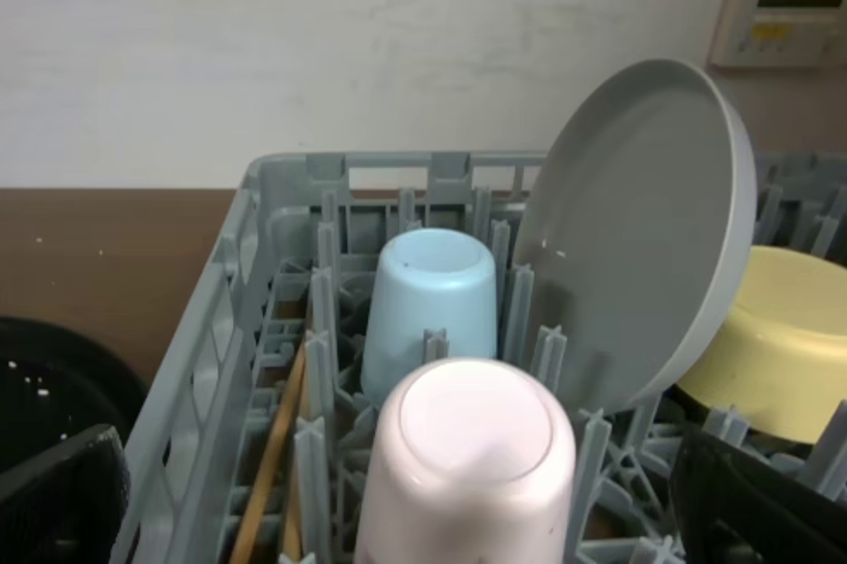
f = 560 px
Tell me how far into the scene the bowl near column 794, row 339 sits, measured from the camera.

Around 27.8 cm.

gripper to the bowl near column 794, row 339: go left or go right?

Right.

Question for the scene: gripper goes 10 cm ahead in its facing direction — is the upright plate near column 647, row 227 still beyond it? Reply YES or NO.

YES.

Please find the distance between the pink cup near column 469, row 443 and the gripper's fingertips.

Close to 6.1 cm.

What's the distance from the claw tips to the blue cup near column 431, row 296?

That's about 17.1 cm.

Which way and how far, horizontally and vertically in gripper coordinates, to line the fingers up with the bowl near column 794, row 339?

The in-plane displacement from the gripper axis to the bowl near column 794, row 339 amounts to 20.1 cm right and 8.5 cm down.

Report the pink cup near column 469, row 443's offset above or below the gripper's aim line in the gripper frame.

The gripper's vertical error to the pink cup near column 469, row 443, expressed in its own frame, is 3.8 cm down.

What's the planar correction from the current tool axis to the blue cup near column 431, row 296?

The in-plane displacement from the gripper axis to the blue cup near column 431, row 296 amounts to 1.8 cm right and 5.9 cm down.

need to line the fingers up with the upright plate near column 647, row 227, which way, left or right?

Going by the photo, right.

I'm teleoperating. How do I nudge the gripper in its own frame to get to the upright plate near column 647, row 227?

You'd move 12.9 cm right, 3.6 cm down and 19.2 cm forward.

